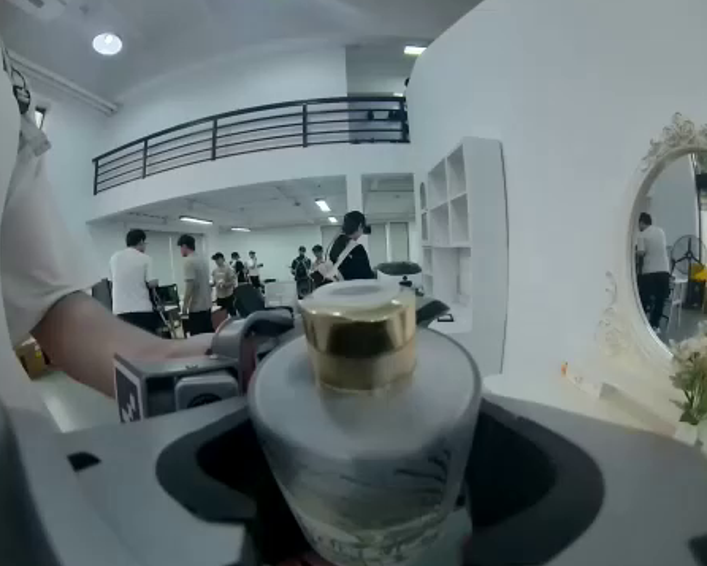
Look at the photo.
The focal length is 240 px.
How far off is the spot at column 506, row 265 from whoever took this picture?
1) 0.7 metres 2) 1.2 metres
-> 2) 1.2 metres
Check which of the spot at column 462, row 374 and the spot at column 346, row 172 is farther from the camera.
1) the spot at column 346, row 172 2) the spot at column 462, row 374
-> 1) the spot at column 346, row 172
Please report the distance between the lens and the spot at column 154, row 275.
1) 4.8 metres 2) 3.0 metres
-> 1) 4.8 metres
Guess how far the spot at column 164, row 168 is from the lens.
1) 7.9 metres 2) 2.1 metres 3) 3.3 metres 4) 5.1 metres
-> 3) 3.3 metres
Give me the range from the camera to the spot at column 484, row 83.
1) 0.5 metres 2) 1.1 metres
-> 2) 1.1 metres
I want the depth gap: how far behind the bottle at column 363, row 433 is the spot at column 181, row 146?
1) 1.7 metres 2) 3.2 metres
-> 2) 3.2 metres
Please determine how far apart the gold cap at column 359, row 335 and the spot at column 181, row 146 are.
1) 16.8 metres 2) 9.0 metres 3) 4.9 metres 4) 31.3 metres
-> 3) 4.9 metres
